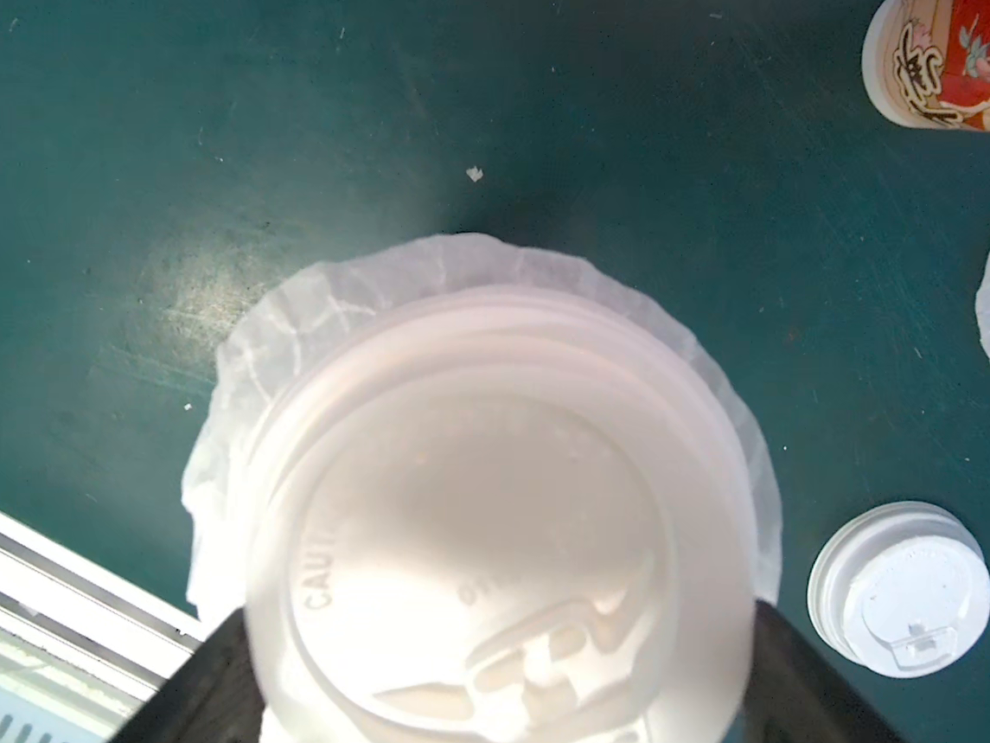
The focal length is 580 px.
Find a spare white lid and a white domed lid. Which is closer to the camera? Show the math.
Spare white lid: pixel (901, 588), depth ~ 30.3 cm
White domed lid: pixel (465, 528), depth ~ 8.8 cm
Comparison: 8.8 < 30.3
Closer: white domed lid
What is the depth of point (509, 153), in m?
0.262
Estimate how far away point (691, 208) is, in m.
0.270
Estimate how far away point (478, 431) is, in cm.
8.7
